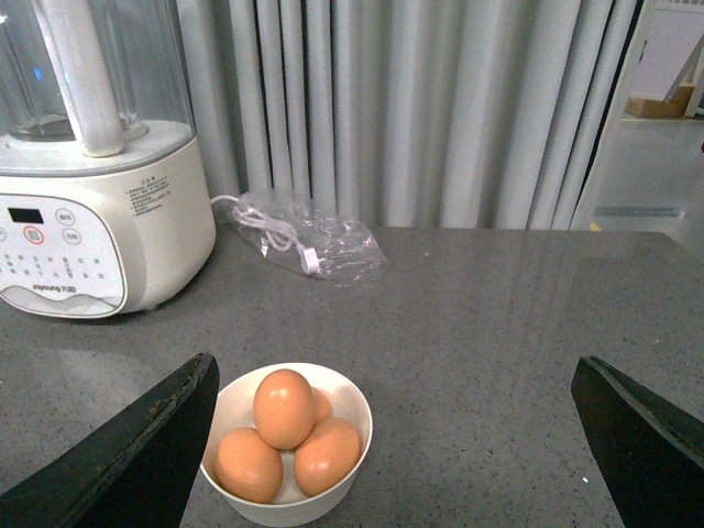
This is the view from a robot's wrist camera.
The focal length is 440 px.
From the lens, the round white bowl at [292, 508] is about 25.7 centimetres away.
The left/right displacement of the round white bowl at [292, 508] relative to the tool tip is 4.4 centimetres to the left.
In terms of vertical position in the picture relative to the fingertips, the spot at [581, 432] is further down.
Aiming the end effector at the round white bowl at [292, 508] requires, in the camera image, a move down.
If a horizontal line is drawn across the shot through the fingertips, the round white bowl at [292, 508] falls below it.
